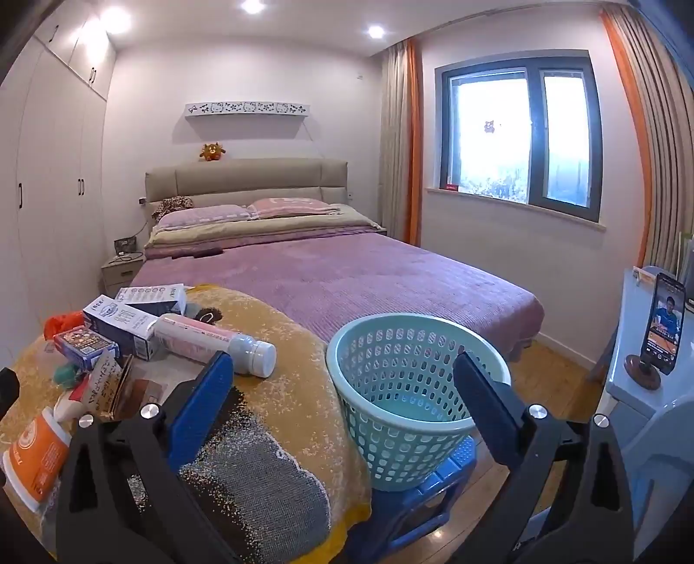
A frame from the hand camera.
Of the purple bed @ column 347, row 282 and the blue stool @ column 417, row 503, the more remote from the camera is the purple bed.
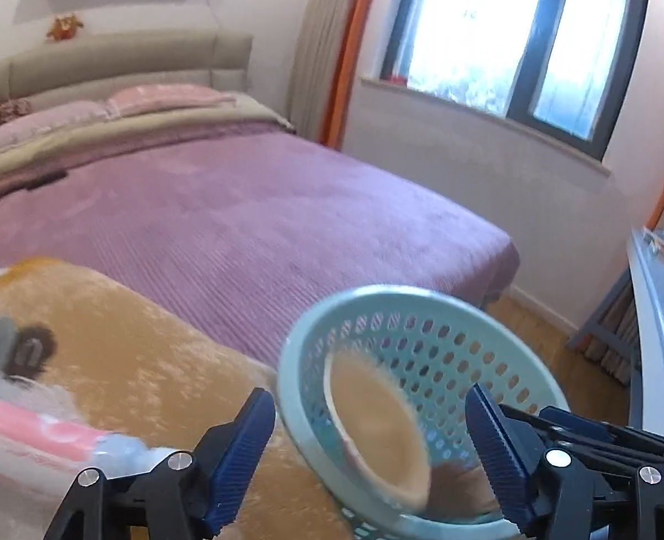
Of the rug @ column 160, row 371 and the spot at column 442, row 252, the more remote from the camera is the spot at column 442, row 252.
